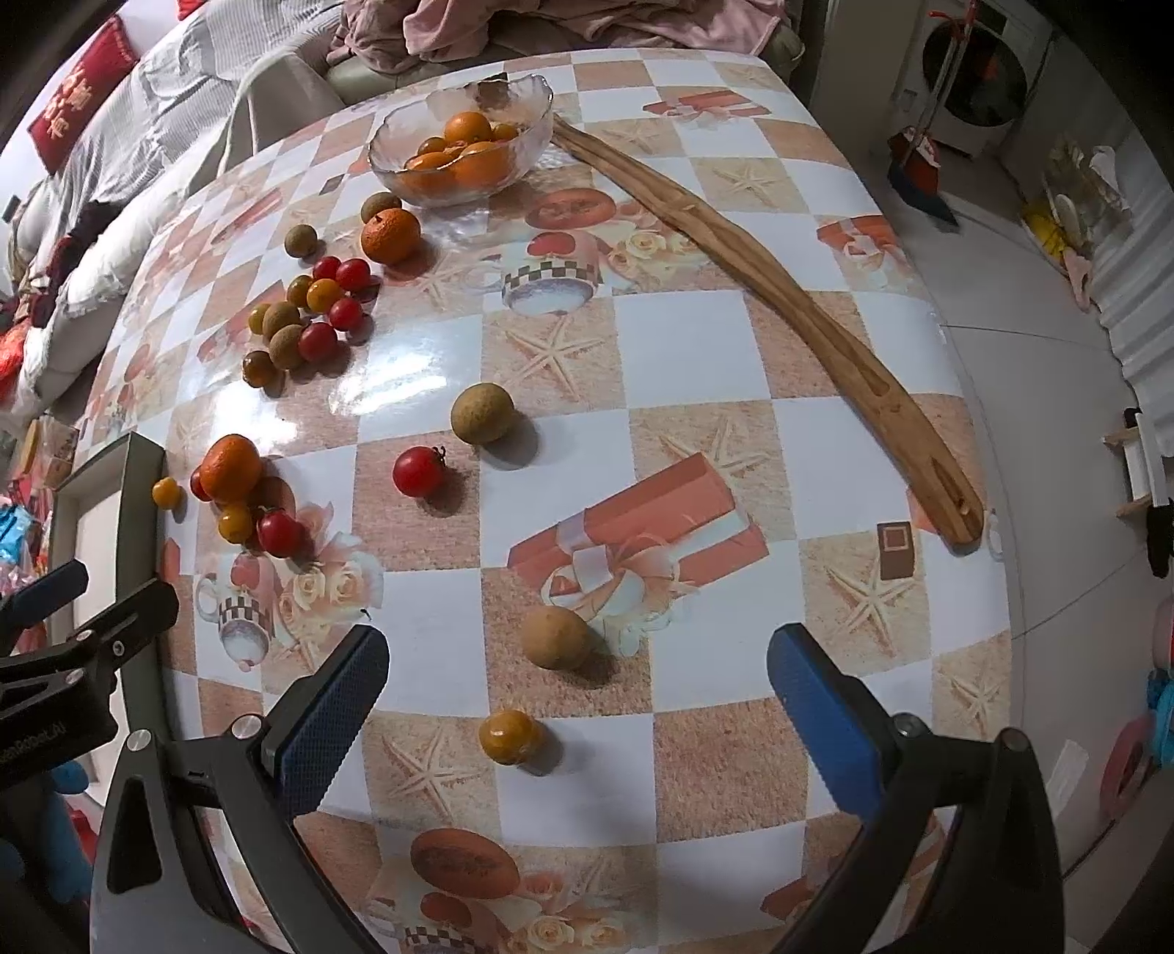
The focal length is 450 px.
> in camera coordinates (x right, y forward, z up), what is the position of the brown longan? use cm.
(-0.7, 15.2, -4.7)
